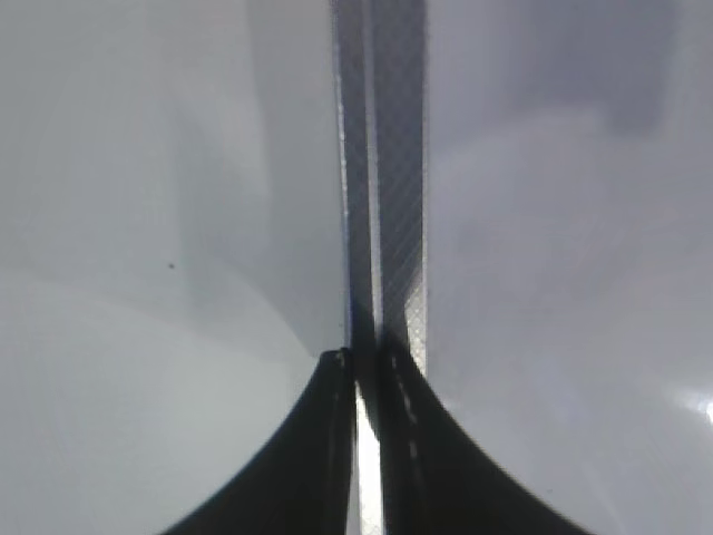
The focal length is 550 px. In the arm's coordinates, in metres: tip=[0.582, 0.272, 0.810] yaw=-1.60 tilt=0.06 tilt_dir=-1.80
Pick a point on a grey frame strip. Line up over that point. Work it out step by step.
Grey frame strip: at (394, 167)
Spot straight below the gripper: (368, 408)
Gap right in the image ≈ 0.003 m
Gap up in the image ≈ 0.054 m
Image right, in the arm's axes = (cos(yaw), sin(yaw)) = (cos(-1.60), sin(-1.60)) = (-0.029, -1.000)
Image up, in the arm's axes = (-sin(yaw), cos(yaw)) = (1.000, -0.029)
Move = gap right * image right + gap up * image up = 0.003 * (-0.029, -1.000) + 0.054 * (1.000, -0.029) = (0.054, -0.005) m
New position = tip + move = (0.582, 0.272) + (0.054, -0.005) = (0.636, 0.267) m
Length of the move = sqrt(0.054^2 + (-0.005)^2) = 0.054 m
Lined up already (within 0.02 m)? 0.054 >= 0.02, so no
